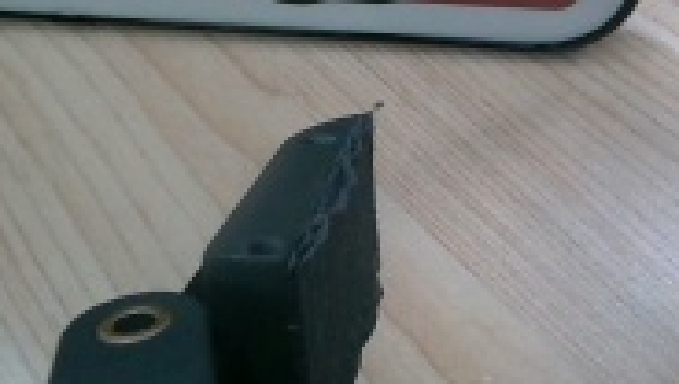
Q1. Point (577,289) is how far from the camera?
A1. 0.160 meters

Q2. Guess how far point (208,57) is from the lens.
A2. 0.215 meters

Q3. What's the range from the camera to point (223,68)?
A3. 0.213 meters

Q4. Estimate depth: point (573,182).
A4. 0.168 meters

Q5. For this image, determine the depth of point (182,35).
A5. 0.221 meters

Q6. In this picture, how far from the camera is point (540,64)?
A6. 0.180 meters

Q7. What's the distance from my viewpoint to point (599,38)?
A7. 0.173 meters

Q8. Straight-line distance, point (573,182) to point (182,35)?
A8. 0.112 meters

